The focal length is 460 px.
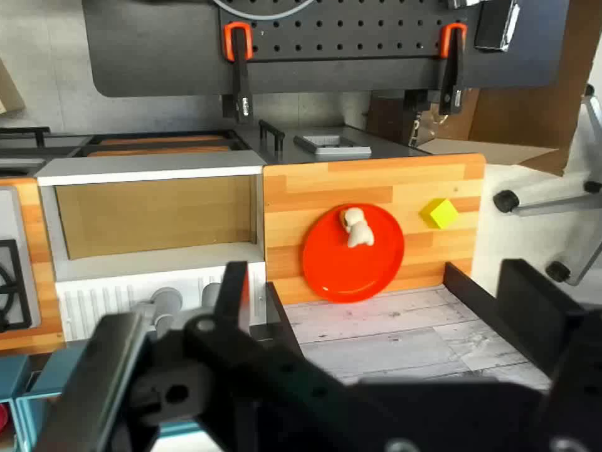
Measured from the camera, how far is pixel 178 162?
2.586 feet

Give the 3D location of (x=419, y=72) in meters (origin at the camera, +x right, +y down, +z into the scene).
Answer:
(0.159, -0.206, 0.619)

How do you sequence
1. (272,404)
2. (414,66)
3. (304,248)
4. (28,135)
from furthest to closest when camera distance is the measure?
1. (28,135)
2. (304,248)
3. (414,66)
4. (272,404)

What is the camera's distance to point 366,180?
0.80 metres

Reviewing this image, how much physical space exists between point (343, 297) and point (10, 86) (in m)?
0.91

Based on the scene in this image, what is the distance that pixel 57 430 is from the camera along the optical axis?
0.263 feet

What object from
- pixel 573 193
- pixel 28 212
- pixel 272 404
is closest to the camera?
pixel 272 404

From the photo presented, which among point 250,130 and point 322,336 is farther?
point 250,130

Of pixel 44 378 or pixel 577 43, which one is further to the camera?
pixel 577 43

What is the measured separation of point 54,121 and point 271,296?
767mm

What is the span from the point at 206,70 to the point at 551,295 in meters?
0.51

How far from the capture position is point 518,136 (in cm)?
125.4

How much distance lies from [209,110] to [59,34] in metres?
0.38

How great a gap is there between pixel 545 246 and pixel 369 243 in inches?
43.30

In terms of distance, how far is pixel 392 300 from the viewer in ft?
2.80

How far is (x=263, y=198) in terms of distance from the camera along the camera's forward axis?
0.77 m

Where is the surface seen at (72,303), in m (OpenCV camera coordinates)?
(-0.363, 0.123, 0.728)

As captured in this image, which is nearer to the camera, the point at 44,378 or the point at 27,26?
the point at 44,378

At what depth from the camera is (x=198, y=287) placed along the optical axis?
0.77 m

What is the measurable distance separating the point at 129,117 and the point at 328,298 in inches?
28.82

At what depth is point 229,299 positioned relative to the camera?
0.13 metres

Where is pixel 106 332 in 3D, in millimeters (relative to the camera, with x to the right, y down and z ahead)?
(-45, 25, 106)

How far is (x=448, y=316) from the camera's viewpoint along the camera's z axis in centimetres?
80.5
